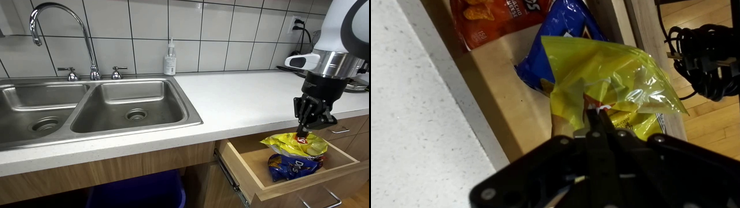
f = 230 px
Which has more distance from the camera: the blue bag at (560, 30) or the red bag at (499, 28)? The red bag sits farther back.
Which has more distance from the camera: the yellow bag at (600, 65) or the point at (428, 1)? The point at (428, 1) sits farther back.
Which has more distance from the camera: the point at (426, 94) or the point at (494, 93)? The point at (494, 93) sits farther back.
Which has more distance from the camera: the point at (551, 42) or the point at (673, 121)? The point at (673, 121) sits farther back.
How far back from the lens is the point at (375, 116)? It's 19.2 centimetres away.
